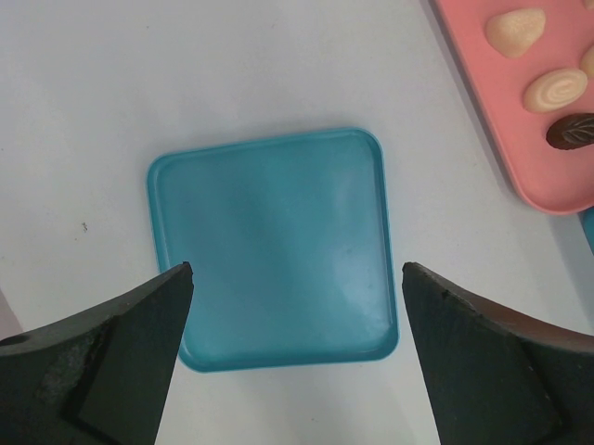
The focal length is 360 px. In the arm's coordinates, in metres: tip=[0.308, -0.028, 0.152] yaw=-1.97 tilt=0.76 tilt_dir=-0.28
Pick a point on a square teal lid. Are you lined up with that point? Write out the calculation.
Square teal lid: pixel (277, 222)
Where the gripper would land, going straight down: (318, 223)
Offset right in the image ≈ -0.033 m
Offset up in the image ≈ 0.001 m
Image right, in the arm's axes = (cos(yaw), sin(yaw)) = (cos(-1.97), sin(-1.97)) = (-0.389, -0.921)
Image up, in the arm's axes = (-sin(yaw), cos(yaw)) = (0.921, -0.389)
Move = offset right * image right + offset up * image up = -0.033 * (-0.389, -0.921) + 0.001 * (0.921, -0.389) = (0.014, 0.030) m
Target = tip + move = (0.308, -0.028) + (0.014, 0.030) = (0.322, 0.002) m
Distance to move = sqrt(0.014^2 + 0.030^2) = 0.033 m
Lined up (within 0.02 m)? 0.033 >= 0.02, so no
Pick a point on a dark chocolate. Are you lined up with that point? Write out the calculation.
Dark chocolate: pixel (572, 132)
Where the gripper would land, going straight down: (318, 223)
Offset right in the image ≈ 0.179 m
Offset up in the image ≈ 0.067 m
Image right, in the arm's axes = (cos(yaw), sin(yaw)) = (cos(-1.97), sin(-1.97)) = (-0.389, -0.921)
Image up, in the arm's axes = (-sin(yaw), cos(yaw)) = (0.921, -0.389)
Move = offset right * image right + offset up * image up = 0.179 * (-0.389, -0.921) + 0.067 * (0.921, -0.389) = (-0.008, -0.191) m
Target = tip + move = (0.308, -0.028) + (-0.008, -0.191) = (0.300, -0.219) m
Distance to move = sqrt((-0.008)^2 + (-0.191)^2) = 0.191 m
Lined up (within 0.02 m)? 0.191 >= 0.02, so no
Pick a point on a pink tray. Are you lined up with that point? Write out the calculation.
Pink tray: pixel (553, 180)
Where the gripper would land, going straight down: (318, 223)
Offset right in the image ≈ 0.177 m
Offset up in the image ≈ 0.033 m
Image right, in the arm's axes = (cos(yaw), sin(yaw)) = (cos(-1.97), sin(-1.97)) = (-0.389, -0.921)
Image up, in the arm's axes = (-sin(yaw), cos(yaw)) = (0.921, -0.389)
Move = offset right * image right + offset up * image up = 0.177 * (-0.389, -0.921) + 0.033 * (0.921, -0.389) = (-0.038, -0.176) m
Target = tip + move = (0.308, -0.028) + (-0.038, -0.176) = (0.270, -0.204) m
Distance to move = sqrt((-0.038)^2 + (-0.176)^2) = 0.180 m
Lined up (within 0.02 m)? 0.180 >= 0.02, so no
